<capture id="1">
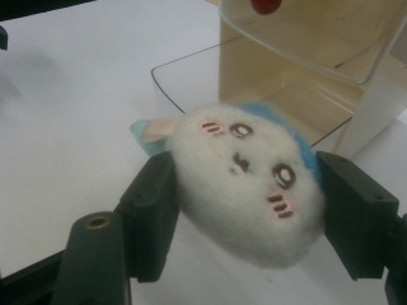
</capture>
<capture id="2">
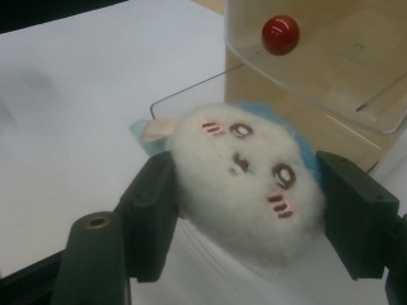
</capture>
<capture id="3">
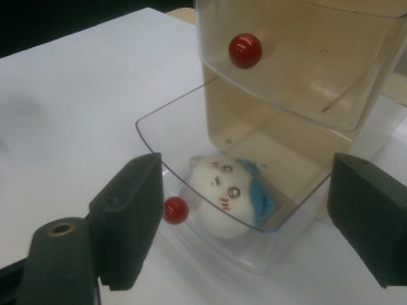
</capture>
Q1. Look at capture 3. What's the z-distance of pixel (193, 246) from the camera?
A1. 21.7cm.

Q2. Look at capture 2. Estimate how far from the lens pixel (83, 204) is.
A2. 23.3cm.

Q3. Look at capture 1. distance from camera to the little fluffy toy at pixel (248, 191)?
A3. 7.7cm.

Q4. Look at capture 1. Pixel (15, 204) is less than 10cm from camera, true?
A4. No.

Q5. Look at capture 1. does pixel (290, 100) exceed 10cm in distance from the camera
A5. Yes.

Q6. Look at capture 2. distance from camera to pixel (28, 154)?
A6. 27.3cm.

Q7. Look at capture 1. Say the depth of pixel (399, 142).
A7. 25.8cm.

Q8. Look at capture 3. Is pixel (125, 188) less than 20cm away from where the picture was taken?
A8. Yes.

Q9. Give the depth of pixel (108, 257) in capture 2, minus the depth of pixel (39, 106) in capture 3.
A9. -31.2cm.

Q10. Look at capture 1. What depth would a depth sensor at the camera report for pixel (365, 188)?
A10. 7.0cm.

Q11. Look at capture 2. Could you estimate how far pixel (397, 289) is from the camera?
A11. 6.2cm.

